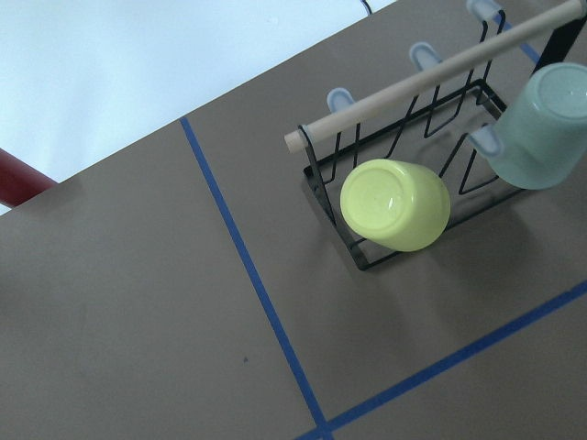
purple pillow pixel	Purple pillow not found.
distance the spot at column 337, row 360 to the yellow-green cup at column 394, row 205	0.196 meters.
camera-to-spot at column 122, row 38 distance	0.763 meters.
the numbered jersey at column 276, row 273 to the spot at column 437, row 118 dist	Not visible.
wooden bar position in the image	column 431, row 75
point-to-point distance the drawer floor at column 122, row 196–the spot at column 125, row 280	Drawer floor not found.
